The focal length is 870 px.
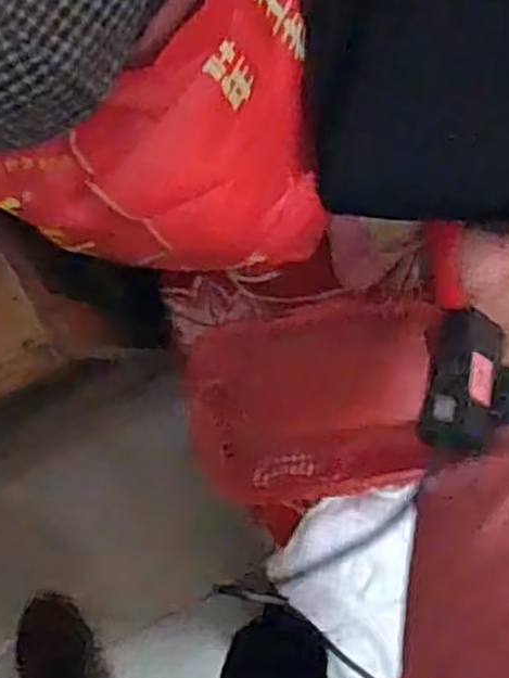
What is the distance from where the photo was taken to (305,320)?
0.762 m

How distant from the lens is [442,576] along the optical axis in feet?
1.355

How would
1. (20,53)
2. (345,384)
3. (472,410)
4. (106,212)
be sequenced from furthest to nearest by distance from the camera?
(345,384), (106,212), (472,410), (20,53)

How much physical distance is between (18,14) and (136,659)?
113.6cm

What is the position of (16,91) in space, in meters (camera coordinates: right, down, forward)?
(-0.101, -0.107, 0.389)

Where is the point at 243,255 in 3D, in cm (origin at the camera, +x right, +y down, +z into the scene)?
(-0.7, -6.7, 69.3)

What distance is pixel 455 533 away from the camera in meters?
0.416

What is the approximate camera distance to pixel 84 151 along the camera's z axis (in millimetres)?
521

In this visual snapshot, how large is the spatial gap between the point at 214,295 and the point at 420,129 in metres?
0.265

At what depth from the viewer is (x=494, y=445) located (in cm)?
42.4

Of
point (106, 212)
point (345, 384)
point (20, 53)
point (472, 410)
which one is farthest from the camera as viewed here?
point (345, 384)

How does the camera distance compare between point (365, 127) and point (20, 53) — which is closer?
point (20, 53)

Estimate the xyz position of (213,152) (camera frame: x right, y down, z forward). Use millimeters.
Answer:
(-26, -127, 593)

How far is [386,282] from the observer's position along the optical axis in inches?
29.43

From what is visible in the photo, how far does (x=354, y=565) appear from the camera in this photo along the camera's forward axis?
2.419 feet

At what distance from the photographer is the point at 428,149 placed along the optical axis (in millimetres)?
583

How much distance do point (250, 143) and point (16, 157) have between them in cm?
15.9

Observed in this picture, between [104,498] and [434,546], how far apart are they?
1.241m

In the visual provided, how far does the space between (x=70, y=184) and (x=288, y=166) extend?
0.594 feet

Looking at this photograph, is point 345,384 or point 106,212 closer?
point 106,212

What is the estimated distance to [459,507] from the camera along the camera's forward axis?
41.9 cm

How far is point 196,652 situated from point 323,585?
655mm

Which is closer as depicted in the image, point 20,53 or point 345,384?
point 20,53
